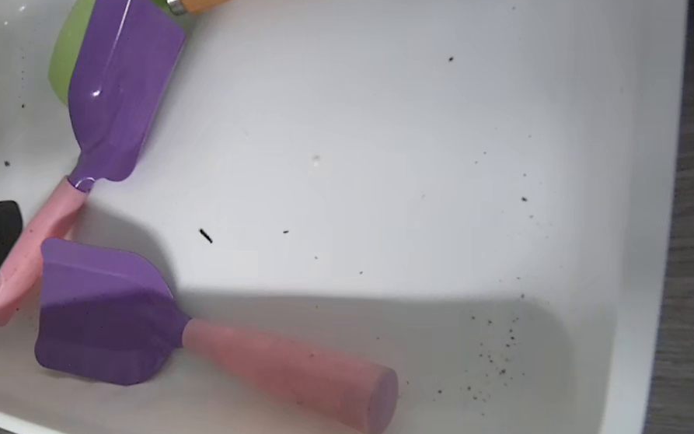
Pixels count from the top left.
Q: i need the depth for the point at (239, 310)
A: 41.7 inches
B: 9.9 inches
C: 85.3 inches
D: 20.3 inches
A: B
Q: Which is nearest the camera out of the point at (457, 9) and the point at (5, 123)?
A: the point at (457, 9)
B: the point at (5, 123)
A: A
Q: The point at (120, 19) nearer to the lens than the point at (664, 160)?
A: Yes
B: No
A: B
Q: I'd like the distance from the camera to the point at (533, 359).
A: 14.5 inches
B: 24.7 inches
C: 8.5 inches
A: C
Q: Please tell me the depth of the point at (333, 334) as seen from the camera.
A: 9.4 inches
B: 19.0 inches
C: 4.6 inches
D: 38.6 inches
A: A
